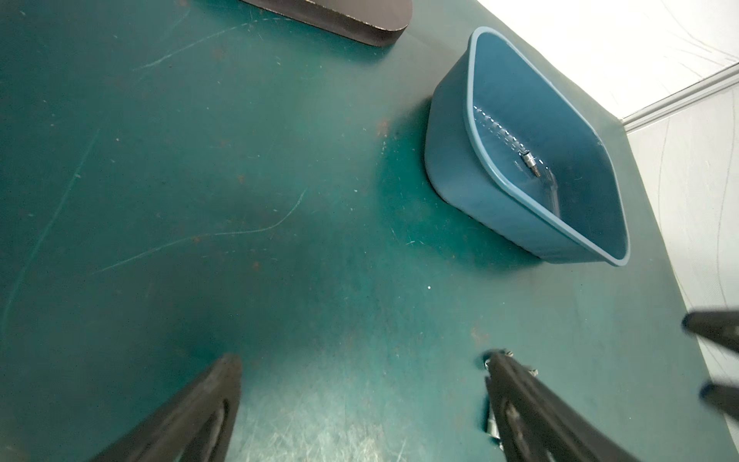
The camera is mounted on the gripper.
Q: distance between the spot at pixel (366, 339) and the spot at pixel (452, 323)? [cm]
7.8 centimetres
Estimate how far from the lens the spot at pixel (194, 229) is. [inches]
5.4 inches
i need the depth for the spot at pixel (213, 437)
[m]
0.081 metres
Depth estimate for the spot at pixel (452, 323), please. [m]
0.206 metres
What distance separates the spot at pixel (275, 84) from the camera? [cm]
18.2 centimetres
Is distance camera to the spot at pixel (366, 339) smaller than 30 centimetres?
yes
